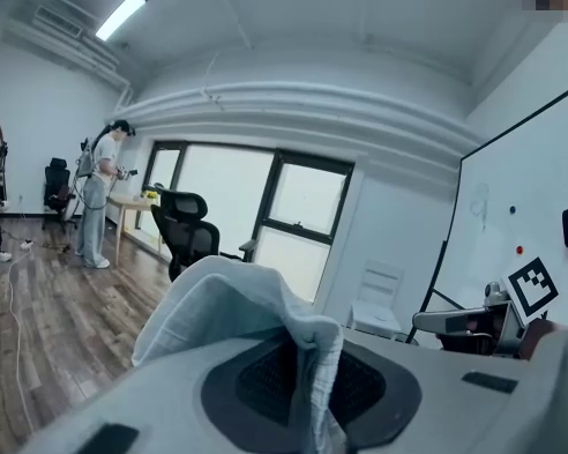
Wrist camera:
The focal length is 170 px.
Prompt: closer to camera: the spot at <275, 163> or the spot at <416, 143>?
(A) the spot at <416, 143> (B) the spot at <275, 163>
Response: A

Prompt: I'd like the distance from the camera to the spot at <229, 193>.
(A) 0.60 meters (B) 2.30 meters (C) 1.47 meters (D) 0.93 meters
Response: B

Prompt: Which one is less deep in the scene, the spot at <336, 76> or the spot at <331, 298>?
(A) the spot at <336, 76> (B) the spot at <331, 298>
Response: A

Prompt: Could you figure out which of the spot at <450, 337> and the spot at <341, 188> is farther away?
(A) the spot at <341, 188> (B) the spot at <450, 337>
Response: A

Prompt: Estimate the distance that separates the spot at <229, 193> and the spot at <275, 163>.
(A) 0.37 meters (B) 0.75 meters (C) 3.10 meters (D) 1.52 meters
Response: B

